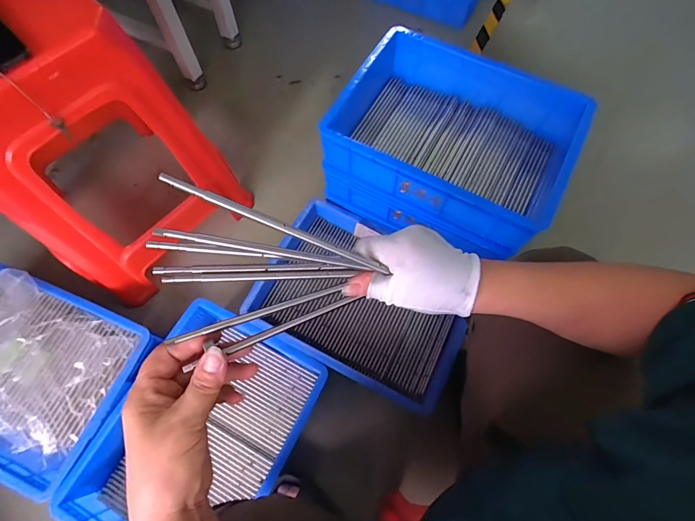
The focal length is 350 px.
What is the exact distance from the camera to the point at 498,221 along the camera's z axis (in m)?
0.58

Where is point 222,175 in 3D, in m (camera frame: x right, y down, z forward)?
(-0.273, -0.187, 0.777)

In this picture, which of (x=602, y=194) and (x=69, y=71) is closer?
(x=69, y=71)

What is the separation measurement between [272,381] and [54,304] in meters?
0.44

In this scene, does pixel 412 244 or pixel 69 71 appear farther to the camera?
pixel 69 71

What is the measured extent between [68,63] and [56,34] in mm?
35

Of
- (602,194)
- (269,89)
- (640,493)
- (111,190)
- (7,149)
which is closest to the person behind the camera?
(640,493)

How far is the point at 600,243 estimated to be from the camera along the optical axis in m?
1.33

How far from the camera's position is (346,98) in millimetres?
633

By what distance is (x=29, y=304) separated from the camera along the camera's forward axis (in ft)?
2.22

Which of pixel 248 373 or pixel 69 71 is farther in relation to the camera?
pixel 69 71

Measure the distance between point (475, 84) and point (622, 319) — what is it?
20.90 inches

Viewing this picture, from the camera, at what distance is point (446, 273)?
0.30 meters

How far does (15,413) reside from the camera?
0.60 m

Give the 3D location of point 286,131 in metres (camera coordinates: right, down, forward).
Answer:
(-0.167, -0.352, 0.969)

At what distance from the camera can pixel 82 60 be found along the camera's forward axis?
0.46 meters

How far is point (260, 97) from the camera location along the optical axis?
3.312 feet

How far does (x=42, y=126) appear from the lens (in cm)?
47.0

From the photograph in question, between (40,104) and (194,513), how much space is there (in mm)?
515

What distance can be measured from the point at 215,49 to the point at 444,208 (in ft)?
2.89

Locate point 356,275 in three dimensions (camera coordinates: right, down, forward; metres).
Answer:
(0.009, 0.014, 0.325)

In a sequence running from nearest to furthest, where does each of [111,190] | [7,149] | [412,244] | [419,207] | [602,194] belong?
[412,244]
[7,149]
[419,207]
[111,190]
[602,194]

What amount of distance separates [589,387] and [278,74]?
3.445ft
